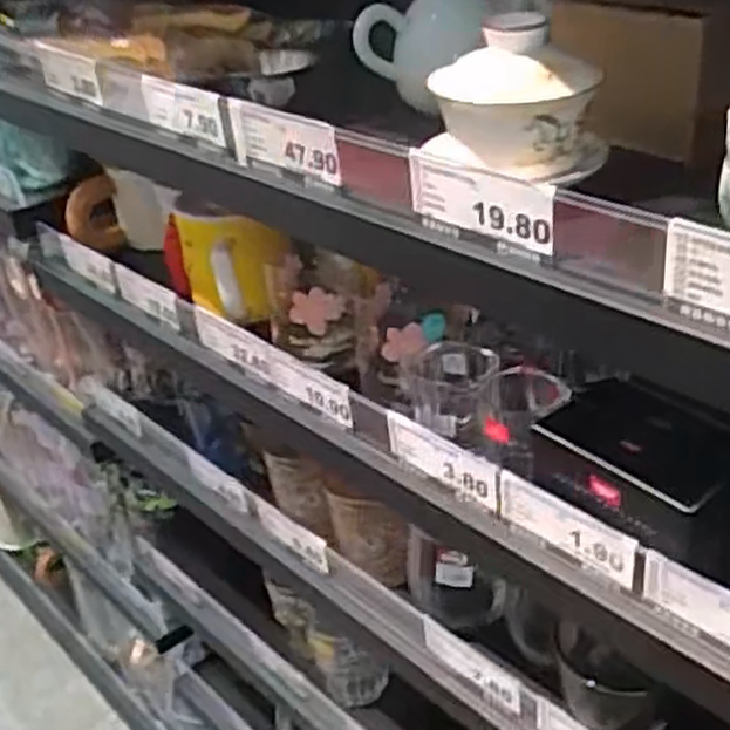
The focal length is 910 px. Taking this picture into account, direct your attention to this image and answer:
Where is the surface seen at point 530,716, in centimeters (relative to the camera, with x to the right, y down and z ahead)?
(11.3, 24.1, 60.9)

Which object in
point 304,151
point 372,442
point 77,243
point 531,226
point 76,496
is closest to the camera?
point 531,226

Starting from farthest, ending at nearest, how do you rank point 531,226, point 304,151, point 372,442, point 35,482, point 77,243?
point 35,482 → point 77,243 → point 372,442 → point 304,151 → point 531,226

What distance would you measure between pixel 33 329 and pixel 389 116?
0.73 m

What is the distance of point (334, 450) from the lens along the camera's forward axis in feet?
2.08

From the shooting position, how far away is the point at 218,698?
1262 millimetres

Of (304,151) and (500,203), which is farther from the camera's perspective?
(304,151)

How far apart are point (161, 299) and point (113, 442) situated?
30.9cm

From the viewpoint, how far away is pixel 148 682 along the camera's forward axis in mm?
1620

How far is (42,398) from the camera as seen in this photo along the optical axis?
46.59 inches

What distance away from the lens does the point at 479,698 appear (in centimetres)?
63.9

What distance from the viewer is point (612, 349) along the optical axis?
376mm

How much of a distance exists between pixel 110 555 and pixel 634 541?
107.4 cm

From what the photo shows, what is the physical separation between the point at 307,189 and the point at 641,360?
23.9cm

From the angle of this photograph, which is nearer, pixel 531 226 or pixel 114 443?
pixel 531 226

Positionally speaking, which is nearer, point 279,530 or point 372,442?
point 372,442

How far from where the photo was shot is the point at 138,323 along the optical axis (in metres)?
0.82

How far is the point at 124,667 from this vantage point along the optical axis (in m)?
1.72

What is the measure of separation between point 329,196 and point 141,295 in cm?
33.2

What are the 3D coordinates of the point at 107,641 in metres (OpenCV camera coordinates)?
(-0.488, 0.526, 1.759)

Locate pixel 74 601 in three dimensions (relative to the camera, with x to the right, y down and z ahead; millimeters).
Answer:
(-559, 459, 1798)

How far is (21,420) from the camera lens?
1449 millimetres

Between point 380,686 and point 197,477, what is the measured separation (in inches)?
11.46
